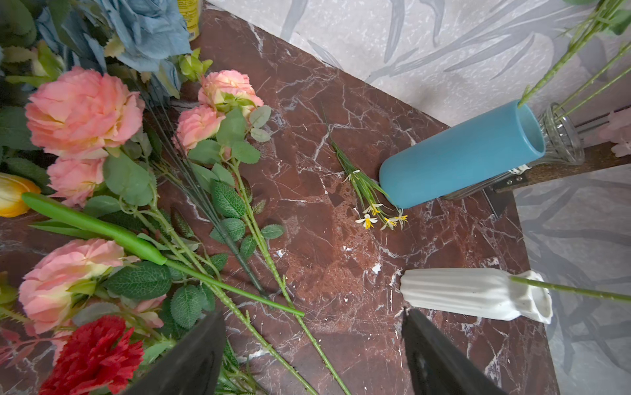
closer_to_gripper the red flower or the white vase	the red flower
